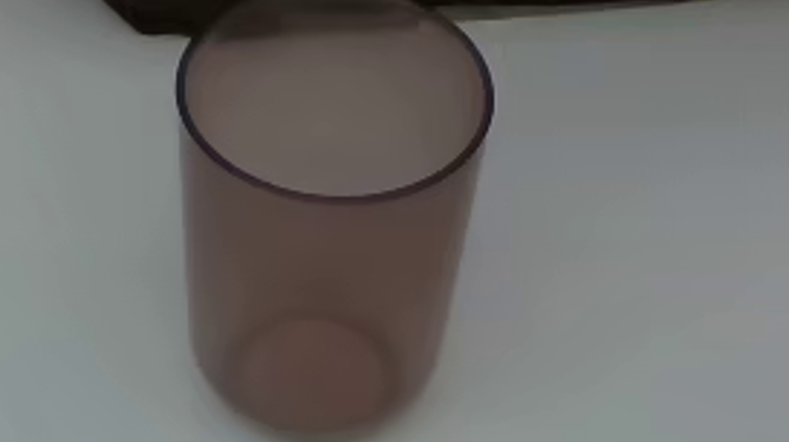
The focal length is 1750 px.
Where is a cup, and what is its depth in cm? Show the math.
Position in the image: (333, 102)
Endpoints: (186, 212), (466, 212)
Apparent size = 466 - 186 = 280 px
Physical size ≈ 6.0 cm
Distance = focal length * physical size / apparent size = 1750 * 6.0 / 280 = 37.5 cm
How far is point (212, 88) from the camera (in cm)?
37.9
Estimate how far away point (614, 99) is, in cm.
51.7
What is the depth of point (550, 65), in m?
0.524
